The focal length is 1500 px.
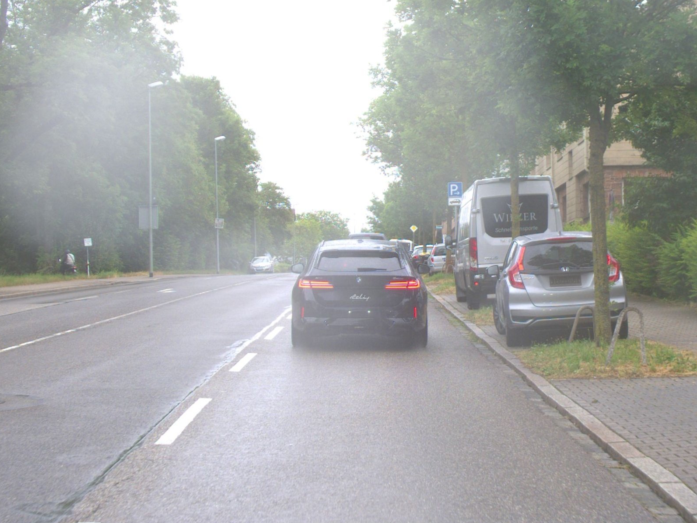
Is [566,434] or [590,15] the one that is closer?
[566,434]

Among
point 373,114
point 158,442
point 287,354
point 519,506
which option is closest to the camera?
point 519,506

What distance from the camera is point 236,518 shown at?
27.1 ft

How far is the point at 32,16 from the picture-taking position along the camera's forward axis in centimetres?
6752

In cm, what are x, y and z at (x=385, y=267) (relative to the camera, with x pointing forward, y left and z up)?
(1977, -49, -8)

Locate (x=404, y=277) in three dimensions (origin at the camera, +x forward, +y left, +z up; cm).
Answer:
(1981, -74, -21)

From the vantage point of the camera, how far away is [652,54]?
16825 millimetres

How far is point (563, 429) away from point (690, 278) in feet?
55.4

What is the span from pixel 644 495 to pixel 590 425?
3356 mm

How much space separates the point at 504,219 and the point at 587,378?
14431mm

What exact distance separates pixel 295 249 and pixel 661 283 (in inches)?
515

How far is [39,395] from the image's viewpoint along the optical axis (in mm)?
14208

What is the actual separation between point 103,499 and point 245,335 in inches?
573

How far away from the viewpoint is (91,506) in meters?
8.54

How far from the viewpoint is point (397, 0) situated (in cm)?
2871

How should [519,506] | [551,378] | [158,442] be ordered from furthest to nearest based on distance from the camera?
[551,378], [158,442], [519,506]

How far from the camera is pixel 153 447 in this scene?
35.4 feet

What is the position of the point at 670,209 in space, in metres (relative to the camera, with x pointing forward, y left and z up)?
(29.79, -6.43, 1.03)

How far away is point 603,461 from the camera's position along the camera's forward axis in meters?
10.4

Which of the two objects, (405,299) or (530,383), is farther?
(405,299)

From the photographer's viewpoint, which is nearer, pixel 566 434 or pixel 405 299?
pixel 566 434

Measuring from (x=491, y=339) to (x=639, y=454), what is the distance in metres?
11.9

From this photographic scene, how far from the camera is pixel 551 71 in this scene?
1764 cm
